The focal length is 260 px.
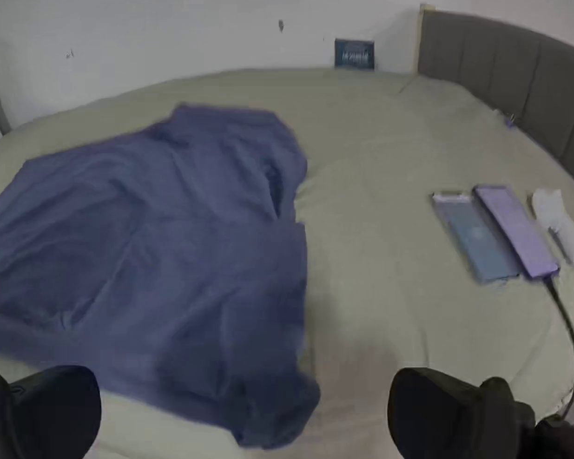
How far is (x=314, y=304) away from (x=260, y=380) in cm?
7.7

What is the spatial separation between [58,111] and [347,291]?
156.3 centimetres

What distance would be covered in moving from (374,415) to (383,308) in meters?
0.088

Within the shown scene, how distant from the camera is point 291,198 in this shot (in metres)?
0.296

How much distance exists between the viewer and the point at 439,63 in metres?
0.755

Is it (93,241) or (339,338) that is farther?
(93,241)

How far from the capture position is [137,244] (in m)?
0.242

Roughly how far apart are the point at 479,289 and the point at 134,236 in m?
0.362

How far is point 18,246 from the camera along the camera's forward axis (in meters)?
0.228

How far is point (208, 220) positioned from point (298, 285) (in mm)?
119

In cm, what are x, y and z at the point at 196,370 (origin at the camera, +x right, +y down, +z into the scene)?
(-6.2, 10.0, 16.2)

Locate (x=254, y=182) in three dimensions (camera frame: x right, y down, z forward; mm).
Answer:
(-37, -55, 304)

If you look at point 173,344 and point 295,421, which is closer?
point 295,421

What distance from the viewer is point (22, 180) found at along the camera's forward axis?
361 millimetres

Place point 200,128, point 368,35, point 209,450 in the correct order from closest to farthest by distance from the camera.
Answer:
point 209,450 < point 200,128 < point 368,35

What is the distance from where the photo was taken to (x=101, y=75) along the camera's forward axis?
87.4 cm

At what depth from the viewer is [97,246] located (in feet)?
0.788

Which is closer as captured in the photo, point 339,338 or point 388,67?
point 339,338

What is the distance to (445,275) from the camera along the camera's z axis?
0.230 meters

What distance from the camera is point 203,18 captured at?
810mm

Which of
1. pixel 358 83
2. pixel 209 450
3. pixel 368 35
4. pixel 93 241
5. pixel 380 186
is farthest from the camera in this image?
pixel 368 35

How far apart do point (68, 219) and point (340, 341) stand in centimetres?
35.7

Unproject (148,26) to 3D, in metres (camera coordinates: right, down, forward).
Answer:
(-0.534, -0.865, 0.782)
